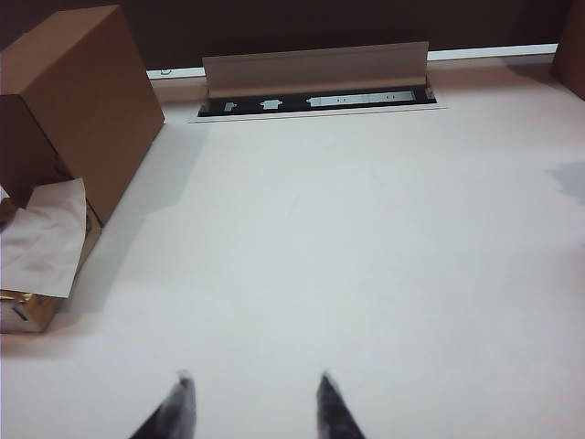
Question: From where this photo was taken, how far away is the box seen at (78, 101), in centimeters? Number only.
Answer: 45.0

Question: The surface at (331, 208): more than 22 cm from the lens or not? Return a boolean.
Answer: True

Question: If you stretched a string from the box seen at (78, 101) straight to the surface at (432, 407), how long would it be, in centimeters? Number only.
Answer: 45.4

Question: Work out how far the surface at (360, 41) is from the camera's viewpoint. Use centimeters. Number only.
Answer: 70.5

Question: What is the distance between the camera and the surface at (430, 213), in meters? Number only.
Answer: 0.471

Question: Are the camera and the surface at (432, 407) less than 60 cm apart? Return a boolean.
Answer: True

